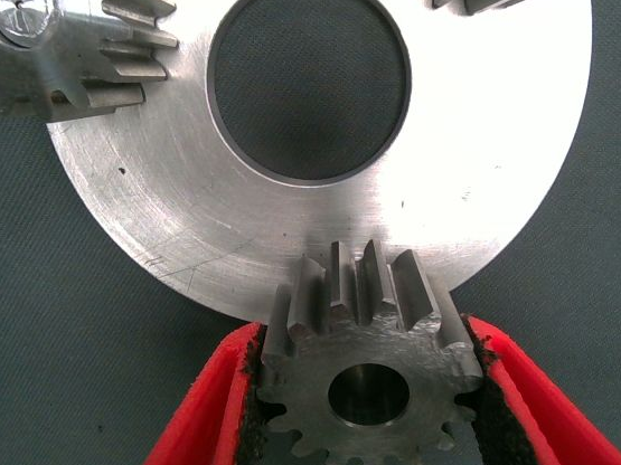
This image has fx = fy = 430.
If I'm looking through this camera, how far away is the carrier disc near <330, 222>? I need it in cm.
11.6 centimetres

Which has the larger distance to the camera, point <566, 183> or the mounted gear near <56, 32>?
point <566, 183>

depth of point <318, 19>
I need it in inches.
4.1 inches

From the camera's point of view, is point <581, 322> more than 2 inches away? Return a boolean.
true

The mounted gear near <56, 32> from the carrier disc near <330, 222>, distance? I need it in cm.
7.2 centimetres

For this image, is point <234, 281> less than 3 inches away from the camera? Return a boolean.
false

